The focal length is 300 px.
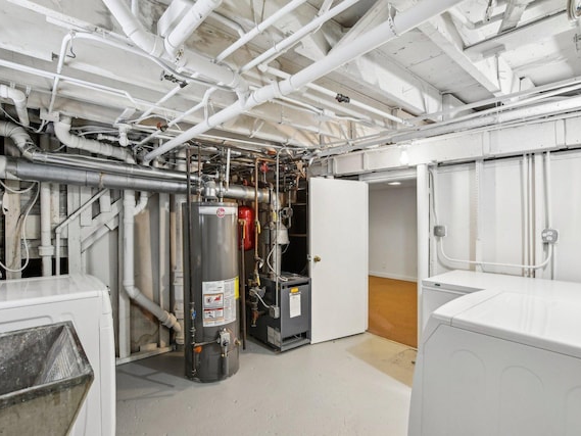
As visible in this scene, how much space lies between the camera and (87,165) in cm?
255

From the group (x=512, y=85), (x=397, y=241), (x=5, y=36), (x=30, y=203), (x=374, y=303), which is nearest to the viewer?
(x=5, y=36)

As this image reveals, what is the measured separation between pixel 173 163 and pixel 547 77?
3.41 m

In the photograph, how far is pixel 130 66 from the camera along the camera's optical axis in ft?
5.30

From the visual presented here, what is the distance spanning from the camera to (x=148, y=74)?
1.69m

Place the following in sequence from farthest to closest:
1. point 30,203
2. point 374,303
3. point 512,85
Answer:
point 374,303, point 30,203, point 512,85

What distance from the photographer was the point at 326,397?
2.43 meters

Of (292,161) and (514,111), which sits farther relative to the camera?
(292,161)

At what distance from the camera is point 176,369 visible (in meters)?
2.91

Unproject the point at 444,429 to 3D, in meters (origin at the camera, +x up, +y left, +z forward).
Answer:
(-0.93, -0.68, 1.35)

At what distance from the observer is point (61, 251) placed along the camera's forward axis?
9.24 feet

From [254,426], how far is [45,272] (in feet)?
7.43

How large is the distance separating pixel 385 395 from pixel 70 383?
240 centimetres

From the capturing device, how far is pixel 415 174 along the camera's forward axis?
130 inches

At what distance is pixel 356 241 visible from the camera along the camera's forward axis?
3753 millimetres

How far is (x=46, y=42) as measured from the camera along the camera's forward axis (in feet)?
4.58

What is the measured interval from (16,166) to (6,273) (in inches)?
37.5

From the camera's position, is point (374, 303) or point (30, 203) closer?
point (30, 203)

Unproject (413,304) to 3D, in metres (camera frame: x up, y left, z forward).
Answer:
(-1.37, -1.93, 4.81)

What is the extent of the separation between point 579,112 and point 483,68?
44.1 inches

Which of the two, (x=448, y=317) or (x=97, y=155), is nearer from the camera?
(x=448, y=317)

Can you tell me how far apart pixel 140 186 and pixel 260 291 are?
1668 mm

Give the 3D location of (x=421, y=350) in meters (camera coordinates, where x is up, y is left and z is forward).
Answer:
(-0.65, -0.64, 1.49)
